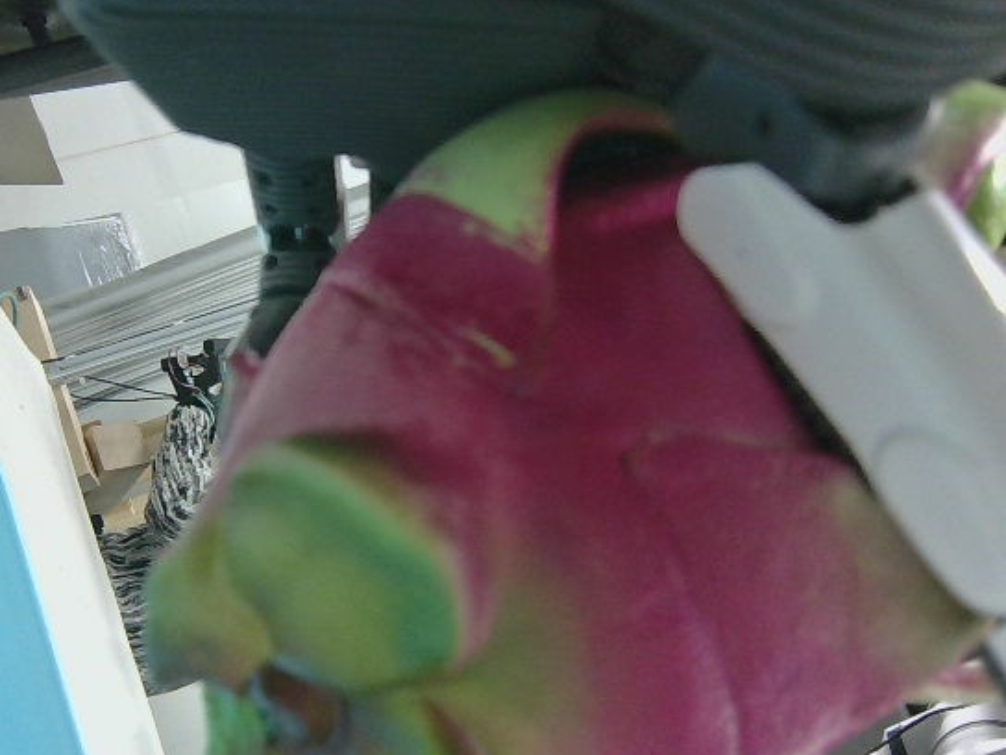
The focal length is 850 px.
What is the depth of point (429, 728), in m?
0.08
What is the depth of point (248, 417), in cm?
8.8
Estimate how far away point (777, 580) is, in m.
0.08
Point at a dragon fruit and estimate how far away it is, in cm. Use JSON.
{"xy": [527, 576], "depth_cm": 8.3}
